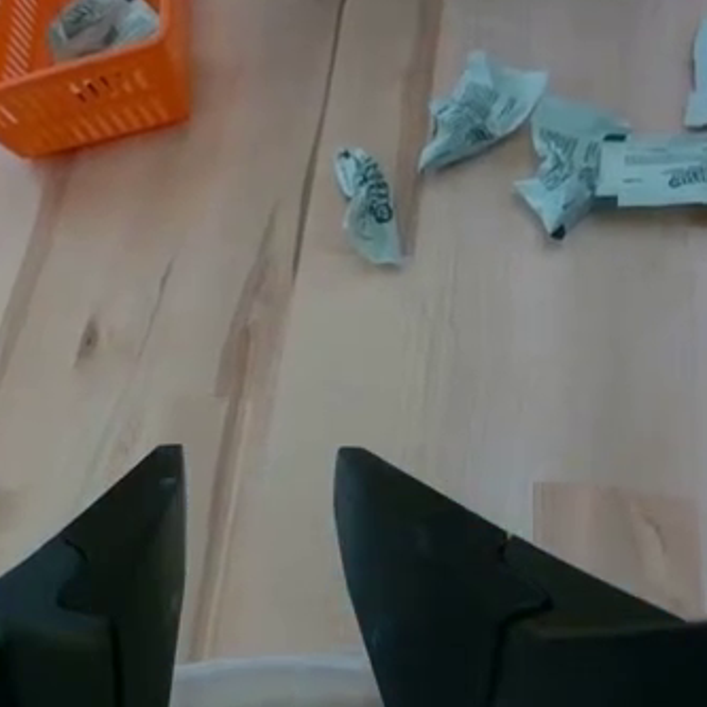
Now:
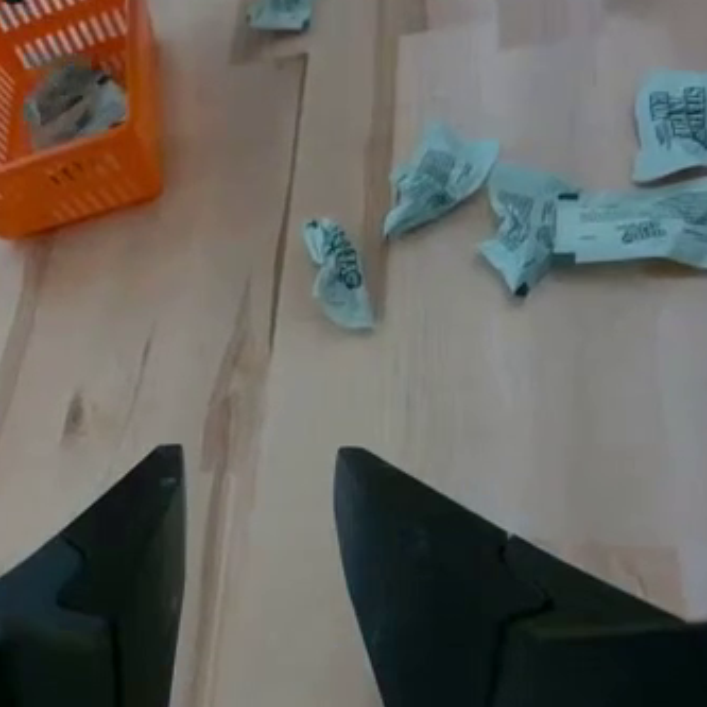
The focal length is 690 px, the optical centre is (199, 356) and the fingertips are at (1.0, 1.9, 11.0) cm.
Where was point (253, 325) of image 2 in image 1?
[277, 256]
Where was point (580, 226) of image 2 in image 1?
[625, 168]
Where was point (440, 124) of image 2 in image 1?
[484, 56]
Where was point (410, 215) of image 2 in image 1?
[448, 150]
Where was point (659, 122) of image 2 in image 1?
out of view
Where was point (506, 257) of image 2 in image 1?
[544, 198]
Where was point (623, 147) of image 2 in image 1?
[678, 87]
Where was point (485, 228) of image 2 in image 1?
[525, 166]
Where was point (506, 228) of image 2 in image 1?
[547, 167]
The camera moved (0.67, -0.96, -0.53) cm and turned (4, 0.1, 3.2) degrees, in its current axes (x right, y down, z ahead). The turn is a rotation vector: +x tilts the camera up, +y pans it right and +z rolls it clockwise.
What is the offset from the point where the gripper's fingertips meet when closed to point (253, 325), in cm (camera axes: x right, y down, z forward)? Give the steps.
In image 1: (277, 256)
Lens distortion: small
Corrected for the turn = (277, 256) rotated by (-4, -0.1, -3.2) degrees = (271, 301)
Parallax in y = 301 - 325 = -24 px
Pixels from centre = 301 - 356 = -55 px
Depth = (focal length * move down - pixels from centre * move ahead) / parallax = (690 * (-0.96) - (-55) * (-0.53)) / (-24) = (-662.4 - 29.15) / (-24) = -691.55 / (-24) = 28.8 cm
Right of the camera = (x - centre x) * depth / focal length = (253 - 199) * 28.8 / 690 = 2.3 cm
Down from the camera = (y - centre y) * depth / focal length = (325 - 356) * 28.8 / 690 = -1.3 cm
From the fingertips = (right, down, depth) - fingertips = (2.3, -1.3, 28.8) - (1.0, 1.9, 11.0) = (1.3, -3.2, 17.8) cm
Between the fingers? no
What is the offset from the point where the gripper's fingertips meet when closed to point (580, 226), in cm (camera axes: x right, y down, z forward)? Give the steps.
In image 1: (625, 168)
Lens distortion: small
Corrected for the turn = (625, 168) rotated by (-4, -0.1, -3.2) degrees = (606, 196)
Parallax in y = 196 - 226 = -30 px
Pixels from centre = 196 - 356 = -160 px
Depth = (focal length * move down - pixels from centre * move ahead) / parallax = (690 * (-0.96) - (-160) * (-0.53)) / (-30) = (-662.4 - 84.8) / (-30) = -747.2 / (-30) = 24.9 cm
Right of the camera ~ 13.9 cm
Down from the camera ~ -4.8 cm
From the fingertips = (right, down, depth) - fingertips = (13.9, -4.8, 24.9) - (1.0, 1.9, 11.0) = (12.9, -6.7, 13.9) cm
Between the fingers? no
